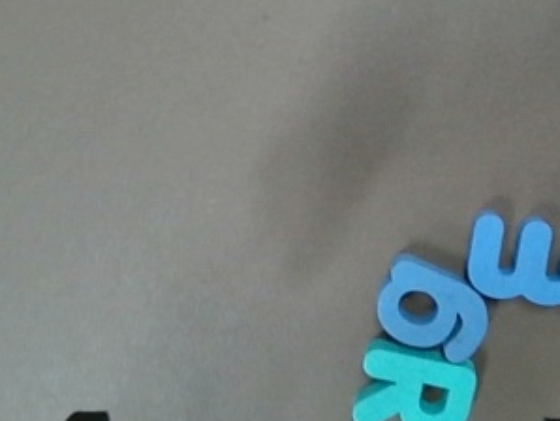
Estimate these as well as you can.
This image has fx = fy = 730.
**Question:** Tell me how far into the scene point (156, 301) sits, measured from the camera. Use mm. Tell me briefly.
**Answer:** The distance between the lens and point (156, 301) is 231 mm.

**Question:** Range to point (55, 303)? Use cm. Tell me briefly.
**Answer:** The distance between the lens and point (55, 303) is 23.7 cm.

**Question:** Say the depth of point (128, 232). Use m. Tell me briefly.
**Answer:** The distance between the lens and point (128, 232) is 0.228 m.

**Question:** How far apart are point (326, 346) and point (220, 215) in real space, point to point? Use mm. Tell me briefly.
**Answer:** The distance separating point (326, 346) and point (220, 215) is roughly 51 mm.

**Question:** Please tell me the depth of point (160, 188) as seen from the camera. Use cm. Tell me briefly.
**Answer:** Looking through the camera, point (160, 188) is about 22.4 cm away.

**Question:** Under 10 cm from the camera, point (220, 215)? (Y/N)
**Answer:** N

